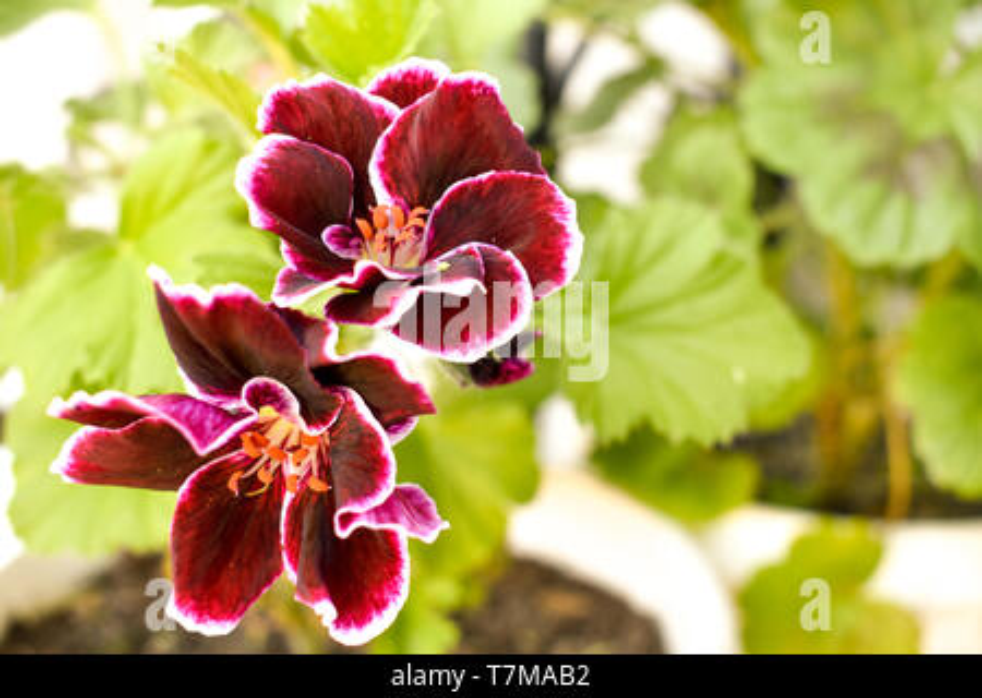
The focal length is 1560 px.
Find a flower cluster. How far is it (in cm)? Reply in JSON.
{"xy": [282, 374], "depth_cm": 25.3}
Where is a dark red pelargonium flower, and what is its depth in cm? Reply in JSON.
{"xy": [265, 463], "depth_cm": 27.0}
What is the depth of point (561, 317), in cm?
29.3
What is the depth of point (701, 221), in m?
0.35
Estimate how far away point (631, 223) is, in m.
0.35
